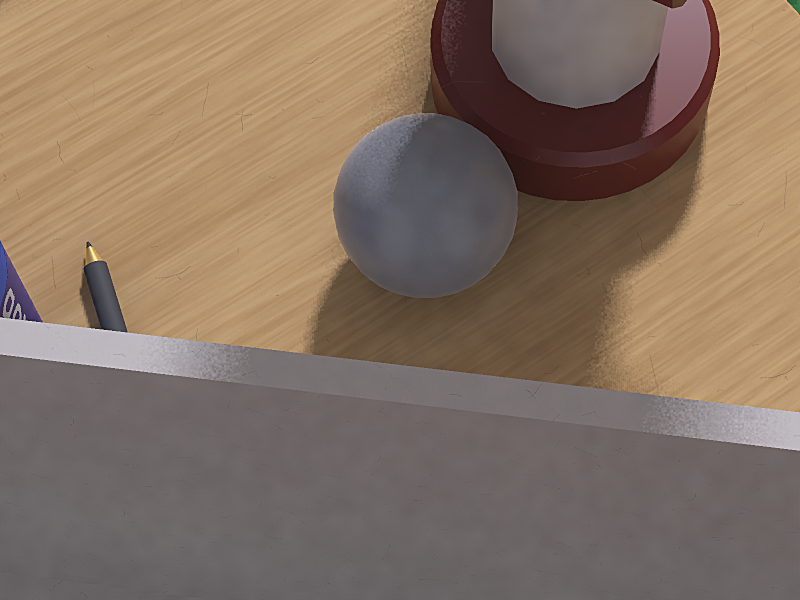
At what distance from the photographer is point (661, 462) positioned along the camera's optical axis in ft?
1.430

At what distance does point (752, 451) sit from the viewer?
1.379 feet

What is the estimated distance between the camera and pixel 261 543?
0.552 metres

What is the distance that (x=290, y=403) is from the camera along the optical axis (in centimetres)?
43.4

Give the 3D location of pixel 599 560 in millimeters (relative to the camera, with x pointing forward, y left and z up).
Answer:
(519, -57, -75)

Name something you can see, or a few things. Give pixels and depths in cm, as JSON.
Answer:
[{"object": "ball", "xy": [425, 205], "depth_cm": 62.0}]

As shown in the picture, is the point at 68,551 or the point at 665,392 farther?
the point at 665,392

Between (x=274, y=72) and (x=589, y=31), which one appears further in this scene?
(x=274, y=72)

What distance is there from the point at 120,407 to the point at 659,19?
0.278 meters

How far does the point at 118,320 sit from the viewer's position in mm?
665

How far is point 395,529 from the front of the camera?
518mm

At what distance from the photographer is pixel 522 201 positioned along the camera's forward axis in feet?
2.264

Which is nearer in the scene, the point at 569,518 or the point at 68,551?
the point at 569,518

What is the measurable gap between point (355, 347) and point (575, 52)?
135mm

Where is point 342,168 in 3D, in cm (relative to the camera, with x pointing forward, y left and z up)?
(64.6, 2.1, 4.7)

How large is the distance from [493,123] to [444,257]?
6.5cm

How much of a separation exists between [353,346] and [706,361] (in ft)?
0.425

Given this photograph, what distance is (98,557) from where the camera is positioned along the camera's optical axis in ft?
1.952
